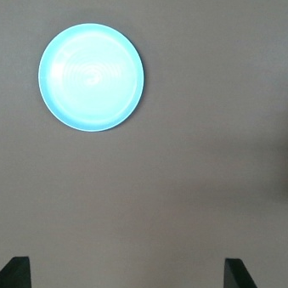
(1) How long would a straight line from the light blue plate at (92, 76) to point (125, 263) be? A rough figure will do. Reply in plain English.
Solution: Around 0.36 m, point to point.
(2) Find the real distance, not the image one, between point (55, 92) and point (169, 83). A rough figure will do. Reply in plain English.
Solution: Just about 0.20 m.
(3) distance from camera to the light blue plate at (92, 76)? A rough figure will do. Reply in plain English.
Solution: That's 0.59 m.
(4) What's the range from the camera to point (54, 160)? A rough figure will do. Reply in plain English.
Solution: Roughly 0.62 m from the viewpoint.
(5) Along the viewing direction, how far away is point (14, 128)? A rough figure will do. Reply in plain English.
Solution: Roughly 0.61 m.
